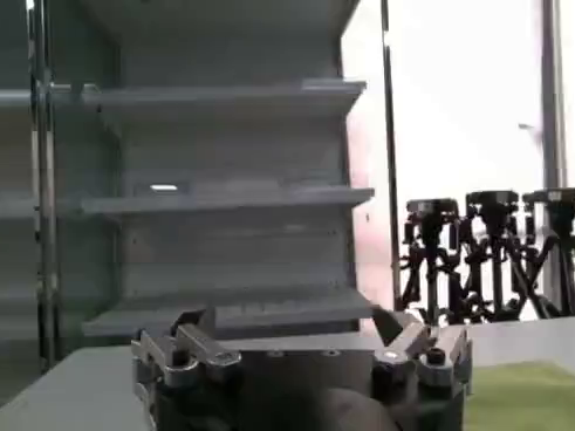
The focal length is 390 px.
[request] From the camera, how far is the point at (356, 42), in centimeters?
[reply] 172.1
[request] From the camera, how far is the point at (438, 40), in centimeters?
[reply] 184.5
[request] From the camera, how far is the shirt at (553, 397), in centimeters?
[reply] 44.5
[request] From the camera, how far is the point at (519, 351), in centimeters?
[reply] 61.0
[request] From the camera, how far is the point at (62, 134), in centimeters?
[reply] 107.4
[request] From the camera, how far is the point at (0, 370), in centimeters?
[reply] 134.9
